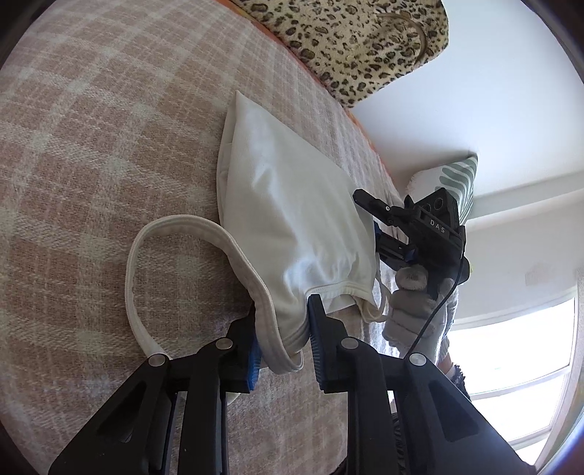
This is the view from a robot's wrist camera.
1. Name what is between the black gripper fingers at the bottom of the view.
Part of a white cloth item with a strap is between the fingers.
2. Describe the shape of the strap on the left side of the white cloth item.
It is a long, narrow band curved into an open loop.
3. Please give distance of point 304,407 from the patterned pillow at 456,179. Use a full sentence.
Measured in 3D, the distance from point 304,407 to the patterned pillow at 456,179 is 33.8 inches.
4. what's the gap in depth from point 358,355 to point 179,178
Use a full sentence.
Subtracting the depth of point 358,355 from that of point 179,178 gives 0.9 inches.
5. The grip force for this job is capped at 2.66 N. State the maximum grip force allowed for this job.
The maximum grip force allowed is 2.66 N.
6. Camera distance of the patterned pillow at 456,179? Use a full sentence.
The patterned pillow at 456,179 sits 24.9 inches from the camera.
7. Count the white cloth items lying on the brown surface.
There is one white cloth item.
